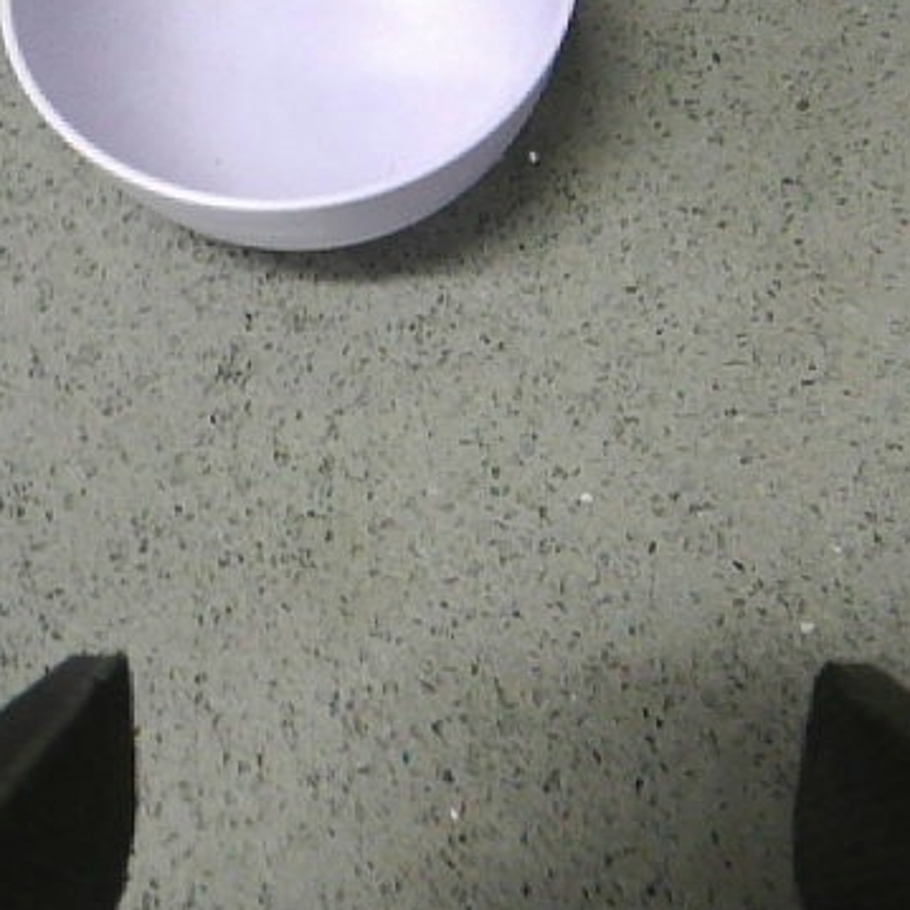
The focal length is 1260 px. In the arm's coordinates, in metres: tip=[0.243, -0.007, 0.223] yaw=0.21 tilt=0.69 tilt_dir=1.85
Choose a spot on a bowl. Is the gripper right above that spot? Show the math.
Bowl: at (295, 57)
Going straight down, the gripper lands at: (499, 805)
Gap right in the image: about -0.057 m
Gap up in the image: about 0.194 m
Image right, in the arm's axes = (cos(yaw), sin(yaw)) = (cos(0.21), sin(0.21)) = (0.978, 0.208)
Image up, in the arm's axes = (-sin(yaw), cos(yaw)) = (-0.208, 0.978)
Move = gap right * image right + gap up * image up = -0.057 * (0.978, 0.208) + 0.194 * (-0.208, 0.978) = (-0.096, 0.178) m
Goal = tip + move = (0.243, -0.007) + (-0.096, 0.178) = (0.147, 0.171) m
Distance to move = sqrt((-0.096)^2 + 0.178^2) = 0.202 m
Lined up (within 0.02 m)? 0.202 >= 0.02, so no
